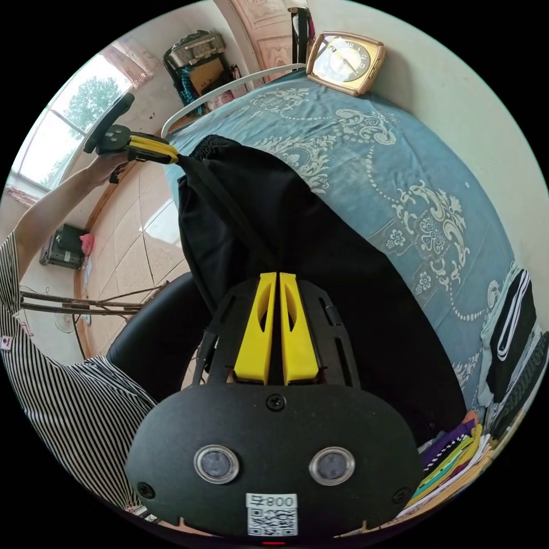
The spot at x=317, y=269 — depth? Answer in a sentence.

Seen from the camera, the spot at x=317, y=269 lies at a depth of 26.7 centimetres.

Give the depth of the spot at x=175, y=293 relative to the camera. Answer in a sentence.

The spot at x=175, y=293 is at a depth of 31.4 centimetres.

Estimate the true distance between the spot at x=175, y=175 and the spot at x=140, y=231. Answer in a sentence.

Measured point to point, the spot at x=175, y=175 and the spot at x=140, y=231 are 121.3 centimetres apart.

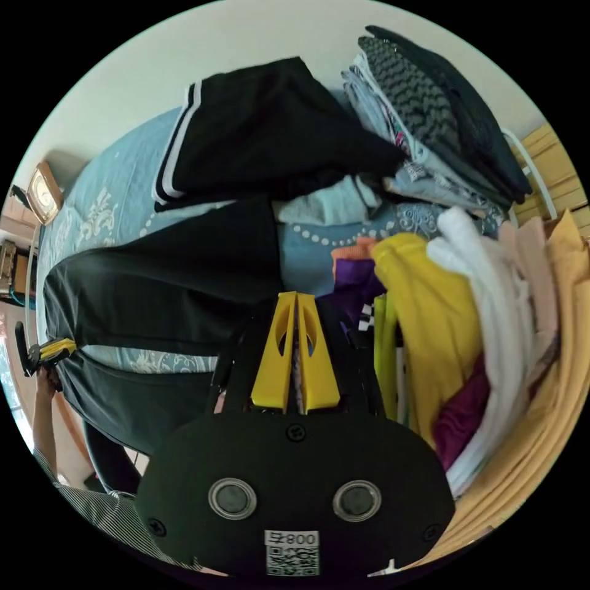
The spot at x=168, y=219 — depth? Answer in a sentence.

Seen from the camera, the spot at x=168, y=219 lies at a depth of 22.6 centimetres.

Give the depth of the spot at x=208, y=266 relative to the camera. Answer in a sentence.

The spot at x=208, y=266 is at a depth of 21.8 centimetres.

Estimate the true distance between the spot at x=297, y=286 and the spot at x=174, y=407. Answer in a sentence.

Measured point to point, the spot at x=297, y=286 and the spot at x=174, y=407 are 28.3 centimetres apart.

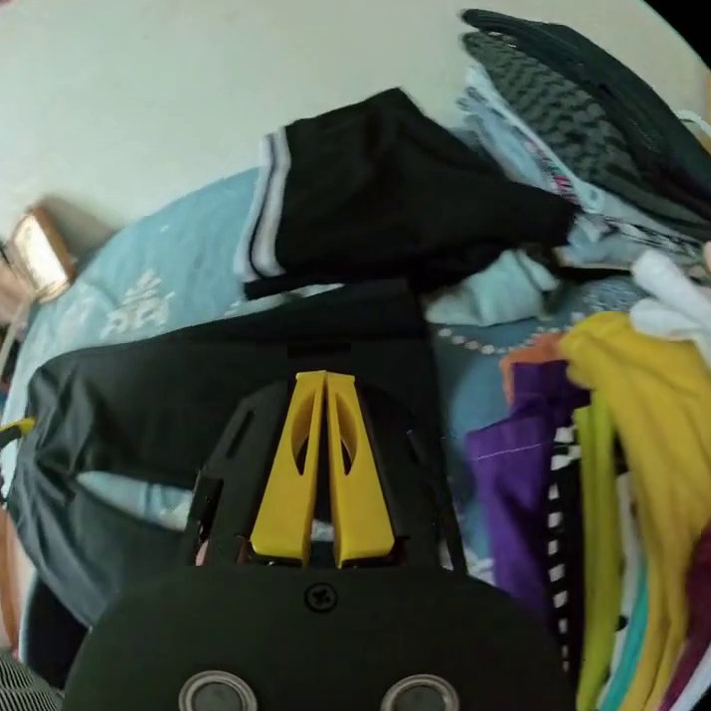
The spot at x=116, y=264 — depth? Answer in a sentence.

Seen from the camera, the spot at x=116, y=264 lies at a depth of 53.2 centimetres.

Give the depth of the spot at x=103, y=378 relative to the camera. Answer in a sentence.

The spot at x=103, y=378 is at a depth of 36.1 centimetres.

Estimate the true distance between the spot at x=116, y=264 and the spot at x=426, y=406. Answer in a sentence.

Measured point to point, the spot at x=116, y=264 and the spot at x=426, y=406 are 78.4 centimetres apart.

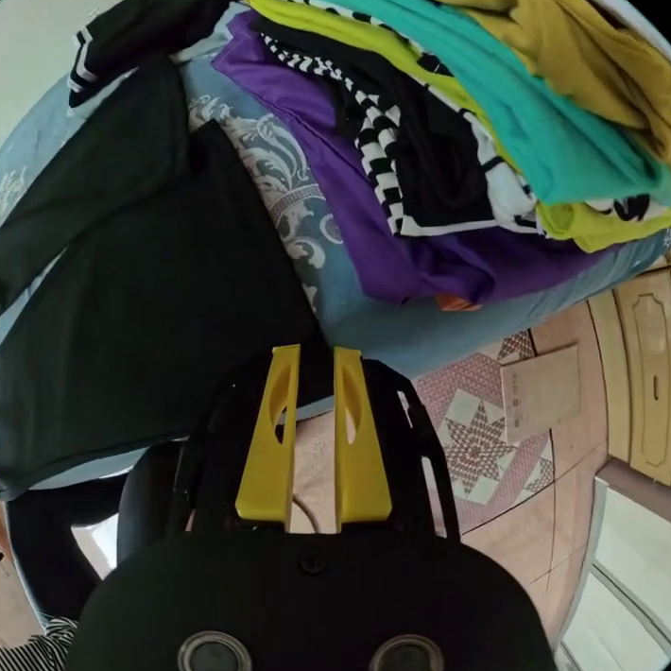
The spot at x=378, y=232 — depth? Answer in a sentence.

Seen from the camera, the spot at x=378, y=232 lies at a depth of 13.6 centimetres.

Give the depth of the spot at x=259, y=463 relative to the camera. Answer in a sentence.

The spot at x=259, y=463 is at a depth of 6.5 centimetres.

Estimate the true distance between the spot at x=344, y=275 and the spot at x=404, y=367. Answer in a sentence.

Measured point to point, the spot at x=344, y=275 and the spot at x=404, y=367 are 7.2 centimetres apart.

